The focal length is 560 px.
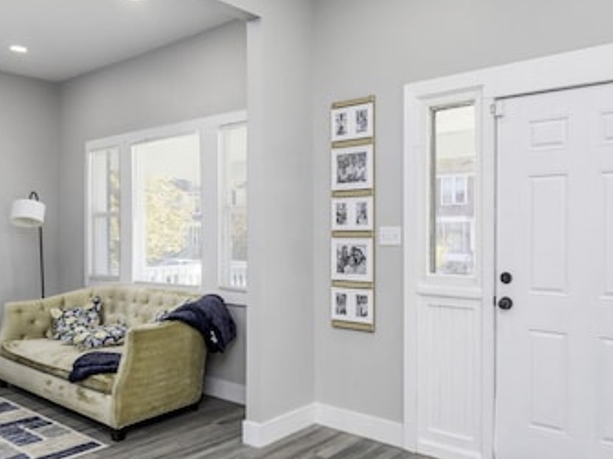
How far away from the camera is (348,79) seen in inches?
147

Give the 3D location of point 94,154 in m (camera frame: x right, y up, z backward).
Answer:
(-2.25, 0.80, -6.12)

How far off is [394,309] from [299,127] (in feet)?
4.55

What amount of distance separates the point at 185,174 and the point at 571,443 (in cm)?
374

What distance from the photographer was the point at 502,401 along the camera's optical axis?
3033 mm

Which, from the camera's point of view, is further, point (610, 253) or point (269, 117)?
point (269, 117)

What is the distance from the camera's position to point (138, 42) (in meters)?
5.16

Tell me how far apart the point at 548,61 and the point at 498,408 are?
1.89 m

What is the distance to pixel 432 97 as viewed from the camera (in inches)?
131

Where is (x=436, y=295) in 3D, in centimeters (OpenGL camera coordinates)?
(78, -39, -330)

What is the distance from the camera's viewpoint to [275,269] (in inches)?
145

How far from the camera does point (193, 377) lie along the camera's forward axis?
4209 mm

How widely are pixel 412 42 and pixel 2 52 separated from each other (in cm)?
410

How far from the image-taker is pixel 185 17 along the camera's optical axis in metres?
4.51

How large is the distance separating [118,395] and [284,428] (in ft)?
3.63

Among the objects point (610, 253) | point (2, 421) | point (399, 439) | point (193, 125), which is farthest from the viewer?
point (193, 125)

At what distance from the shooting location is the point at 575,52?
2.76 metres

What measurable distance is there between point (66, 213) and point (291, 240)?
377 cm

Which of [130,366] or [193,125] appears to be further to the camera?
[193,125]

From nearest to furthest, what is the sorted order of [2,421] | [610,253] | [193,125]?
[610,253] → [2,421] → [193,125]

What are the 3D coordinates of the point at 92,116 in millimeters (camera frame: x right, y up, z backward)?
(-2265, 1206, -6121)

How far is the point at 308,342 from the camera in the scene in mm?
3891

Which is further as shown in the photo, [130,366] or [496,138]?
[130,366]
